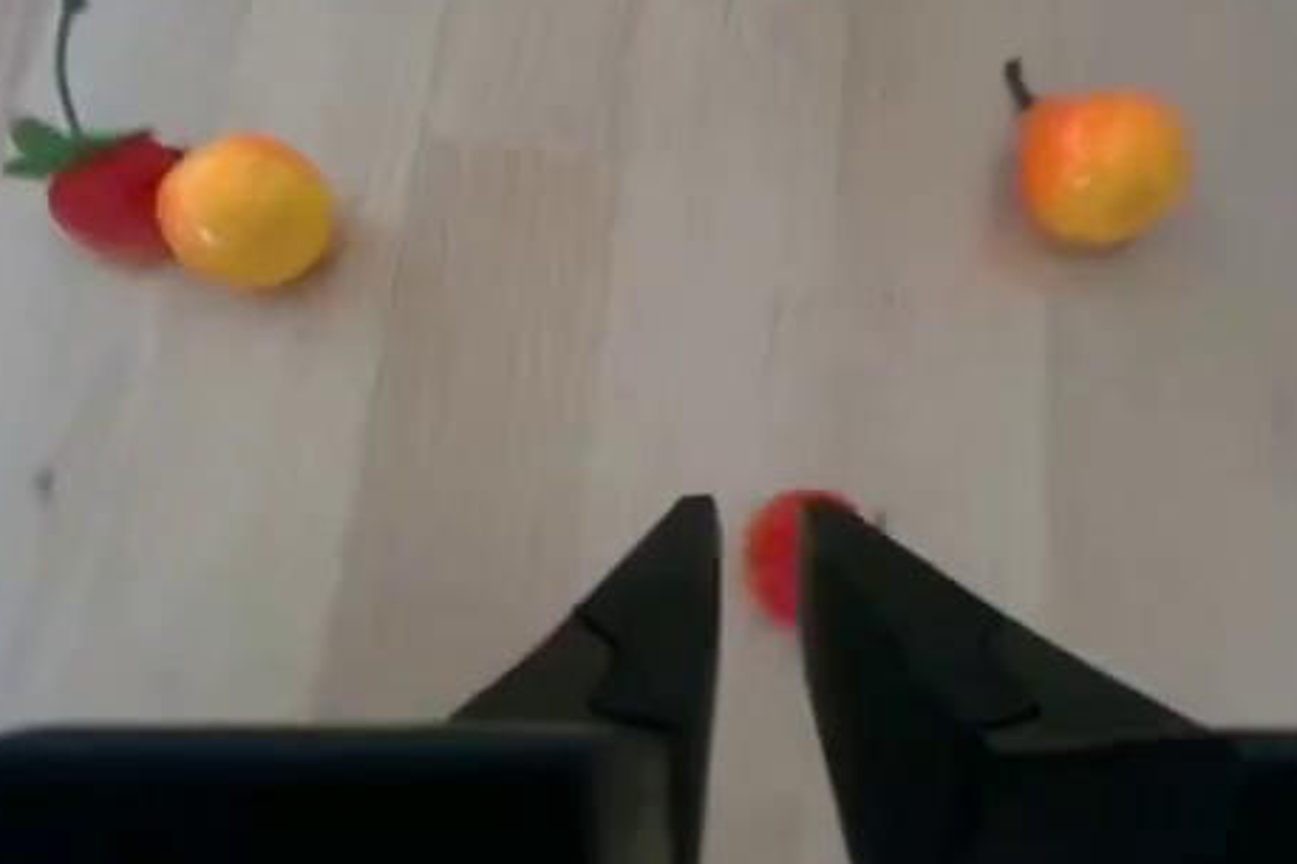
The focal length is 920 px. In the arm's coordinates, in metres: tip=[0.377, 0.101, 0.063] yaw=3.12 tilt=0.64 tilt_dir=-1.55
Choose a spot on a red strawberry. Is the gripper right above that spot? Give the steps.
Red strawberry: at (774, 531)
Spot straight below the gripper: (743, 582)
Gap right in the picture ≈ 0.006 m
Gap up in the picture ≈ 0.010 m
Picture right, in the arm's axes = (cos(yaw), sin(yaw)) = (cos(3.12), sin(3.12)) = (-1.000, 0.022)
Picture up, in the arm's axes = (-sin(yaw), cos(yaw)) = (-0.022, -1.000)
Move = gap right × picture right + gap up × picture up = 0.006 × (-1.000, 0.022) + 0.010 × (-0.022, -1.000) = (-0.006, -0.010) m
New position = tip + move = (0.377, 0.101) + (-0.006, -0.010) = (0.371, 0.091) m
Distance to move = √((-0.006)² + (-0.010)²) = 0.012 m
Lined up (within 0.02 m)? 0.012 < 0.02, so yes
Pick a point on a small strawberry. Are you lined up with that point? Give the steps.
Small strawberry: at (100, 171)
Spot straight below the gripper: (743, 582)
Gap right in the picture ≈ -0.131 m
Gap up in the picture ≈ 0.080 m
Picture right, in the arm's axes = (cos(yaw), sin(yaw)) = (cos(3.12), sin(3.12)) = (-1.000, 0.022)
Picture up, in the arm's axes = (-sin(yaw), cos(yaw)) = (-0.022, -1.000)
Move = gap right × picture right + gap up × picture up = -0.131 × (-1.000, 0.022) + 0.080 × (-0.022, -1.000) = (0.129, -0.083) m
New position = tip + move = (0.377, 0.101) + (0.129, -0.083) = (0.506, 0.018) m
Distance to move = √(0.129² + (-0.083)²) = 0.153 m
Lined up (within 0.02 m)? 0.153 ≥ 0.02, so no
